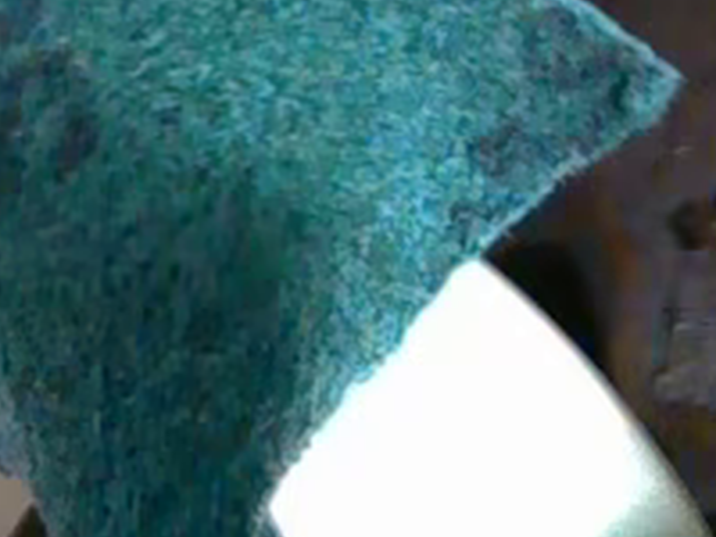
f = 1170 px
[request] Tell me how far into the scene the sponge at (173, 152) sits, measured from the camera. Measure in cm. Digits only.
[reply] 8
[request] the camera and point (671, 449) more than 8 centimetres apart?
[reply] Yes.
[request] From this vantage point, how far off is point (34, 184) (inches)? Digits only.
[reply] 3
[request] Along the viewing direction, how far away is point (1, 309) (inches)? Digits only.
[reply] 3
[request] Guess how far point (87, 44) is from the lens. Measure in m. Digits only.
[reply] 0.08
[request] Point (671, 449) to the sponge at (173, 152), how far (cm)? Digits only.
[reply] 9
